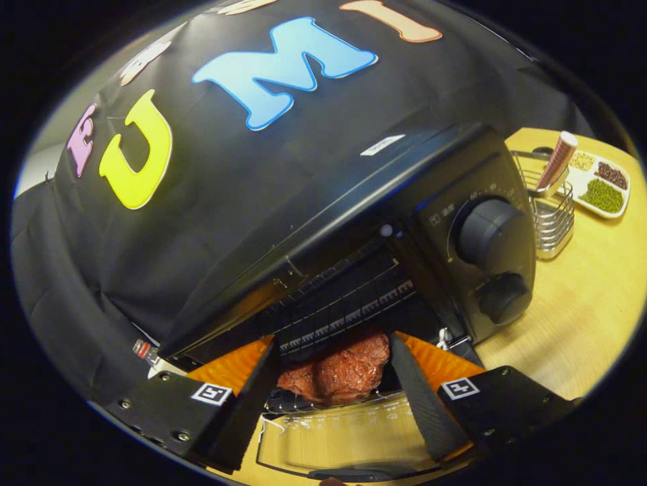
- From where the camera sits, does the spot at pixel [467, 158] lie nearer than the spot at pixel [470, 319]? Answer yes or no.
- yes
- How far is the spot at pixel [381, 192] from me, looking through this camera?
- about 7.7 centimeters
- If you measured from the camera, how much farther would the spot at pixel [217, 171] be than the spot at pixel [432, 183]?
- about 32.6 centimeters
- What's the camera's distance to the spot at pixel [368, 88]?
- about 31.9 centimeters
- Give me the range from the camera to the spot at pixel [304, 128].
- about 36.7 centimeters
